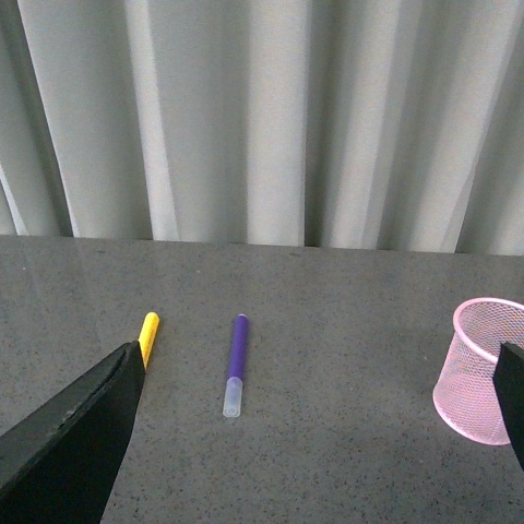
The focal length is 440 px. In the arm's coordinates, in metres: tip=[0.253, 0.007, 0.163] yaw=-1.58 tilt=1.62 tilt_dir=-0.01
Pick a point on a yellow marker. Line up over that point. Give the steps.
Yellow marker: at (150, 326)
Spot straight below the gripper: below the image
Gap right in the image ≈ -0.139 m
Gap up in the image ≈ 0.312 m
Image right, in the arm's axes = (cos(yaw), sin(yaw)) = (cos(-1.58), sin(-1.58)) = (-0.009, -1.000)
Image up, in the arm's axes = (-sin(yaw), cos(yaw)) = (1.000, -0.009)
Move = gap right × image right + gap up × image up = -0.139 × (-0.009, -1.000) + 0.312 × (1.000, -0.009) = (0.313, 0.136) m
Target = tip + move = (0.253, 0.007) + (0.313, 0.136) = (0.566, 0.143) m
Length of the move = √(0.313² + 0.136²) = 0.341 m
Already lined up (within 0.02 m)? 0.341 ≥ 0.02, so no
